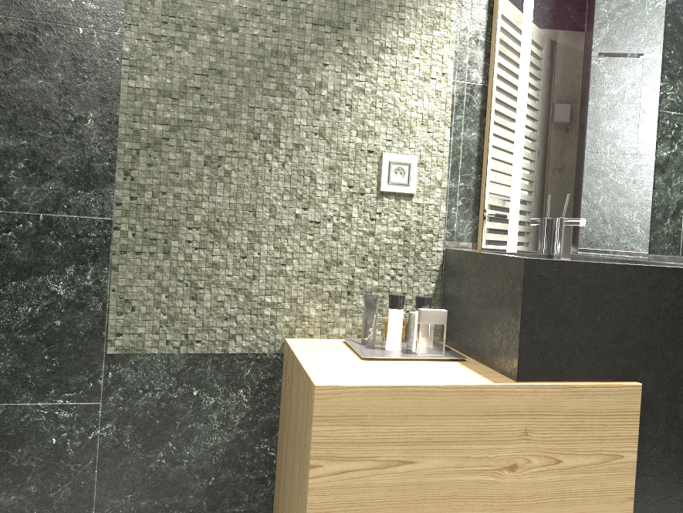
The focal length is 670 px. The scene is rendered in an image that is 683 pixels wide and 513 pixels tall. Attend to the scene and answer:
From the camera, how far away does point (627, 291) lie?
69.4 inches

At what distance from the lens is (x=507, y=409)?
1687 millimetres

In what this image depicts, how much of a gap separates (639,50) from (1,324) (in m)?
2.29

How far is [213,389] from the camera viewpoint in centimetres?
219

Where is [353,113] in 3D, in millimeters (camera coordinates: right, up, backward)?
(40, 468, -2219)

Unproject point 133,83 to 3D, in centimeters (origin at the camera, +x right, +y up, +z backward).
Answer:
(-61, 52, -209)

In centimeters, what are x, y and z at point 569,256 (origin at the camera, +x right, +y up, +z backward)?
(79, 0, -225)

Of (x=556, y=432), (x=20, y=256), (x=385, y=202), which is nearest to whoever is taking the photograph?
(x=556, y=432)

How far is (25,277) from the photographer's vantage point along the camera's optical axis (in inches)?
81.7

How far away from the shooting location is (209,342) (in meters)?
2.18

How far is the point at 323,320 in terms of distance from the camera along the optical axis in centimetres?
224

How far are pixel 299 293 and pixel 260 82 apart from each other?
682 millimetres

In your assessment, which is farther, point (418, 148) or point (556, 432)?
point (418, 148)

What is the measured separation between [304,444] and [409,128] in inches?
43.5

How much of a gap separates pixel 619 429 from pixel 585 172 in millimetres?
980

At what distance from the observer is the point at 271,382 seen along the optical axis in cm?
222

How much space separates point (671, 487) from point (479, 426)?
64 cm

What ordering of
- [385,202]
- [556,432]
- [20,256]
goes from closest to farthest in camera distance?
[556,432] → [20,256] → [385,202]

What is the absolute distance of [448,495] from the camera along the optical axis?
1668 mm

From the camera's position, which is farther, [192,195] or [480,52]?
[480,52]

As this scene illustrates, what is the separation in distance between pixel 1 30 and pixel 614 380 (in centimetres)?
197

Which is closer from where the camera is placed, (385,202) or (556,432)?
(556,432)

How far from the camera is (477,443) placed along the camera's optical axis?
5.50ft
